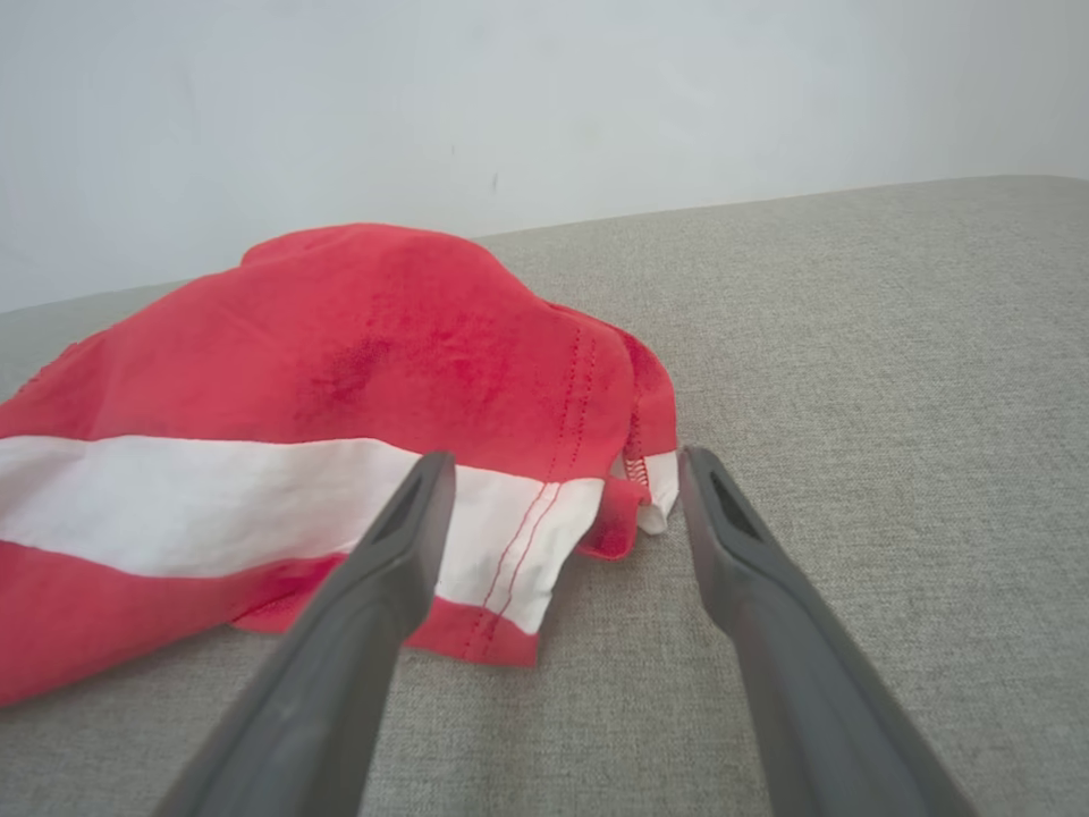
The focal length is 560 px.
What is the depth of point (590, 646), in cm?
15.6
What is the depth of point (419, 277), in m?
0.157
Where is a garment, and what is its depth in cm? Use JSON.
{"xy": [312, 386], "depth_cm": 15.4}
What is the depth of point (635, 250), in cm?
34.5
